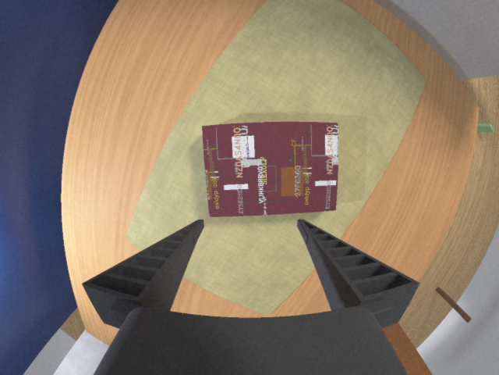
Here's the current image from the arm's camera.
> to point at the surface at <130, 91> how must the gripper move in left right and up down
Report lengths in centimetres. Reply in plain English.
The move is 19 cm left and 15 cm up.
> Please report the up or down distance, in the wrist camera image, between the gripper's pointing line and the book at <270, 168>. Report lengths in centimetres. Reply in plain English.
Approximately 3 cm up.
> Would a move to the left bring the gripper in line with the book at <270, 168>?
no
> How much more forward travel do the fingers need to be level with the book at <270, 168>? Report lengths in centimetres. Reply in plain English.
Still 10 cm.
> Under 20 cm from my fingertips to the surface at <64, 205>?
no
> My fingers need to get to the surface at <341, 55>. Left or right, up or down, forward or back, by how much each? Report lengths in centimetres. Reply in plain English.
Approximately 14 cm right, 21 cm up and 13 cm forward.
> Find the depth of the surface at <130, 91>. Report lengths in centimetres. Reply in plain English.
Approximately 25 cm.
